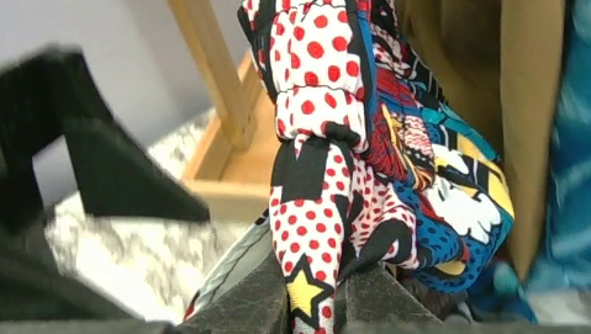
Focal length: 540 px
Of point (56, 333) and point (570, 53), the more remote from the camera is point (570, 53).
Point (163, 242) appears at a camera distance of 23.7 inches.
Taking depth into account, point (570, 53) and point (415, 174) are 5.3 inches apart.
